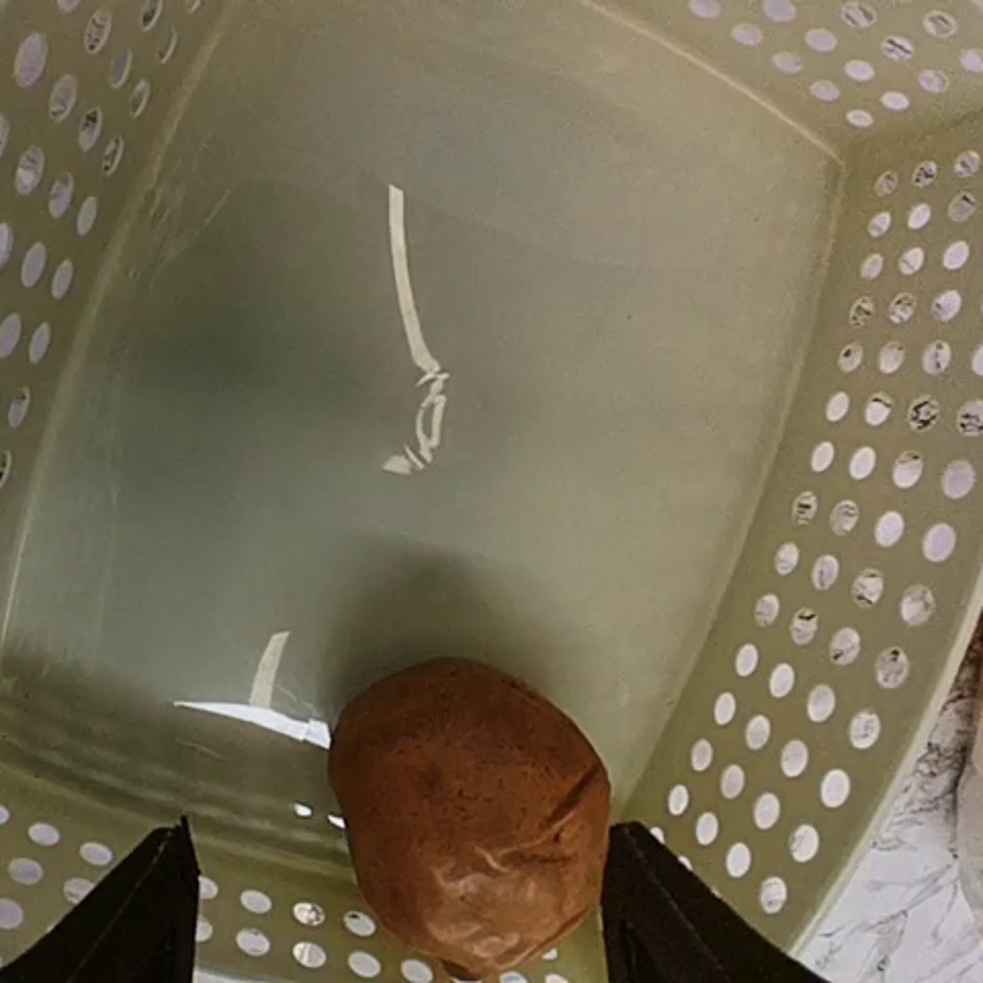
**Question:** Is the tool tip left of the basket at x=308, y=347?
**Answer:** no

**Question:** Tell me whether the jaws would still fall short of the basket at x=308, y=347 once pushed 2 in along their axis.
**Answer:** yes

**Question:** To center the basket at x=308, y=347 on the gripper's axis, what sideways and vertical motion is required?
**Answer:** left: 0.8 in and up: 2.1 in

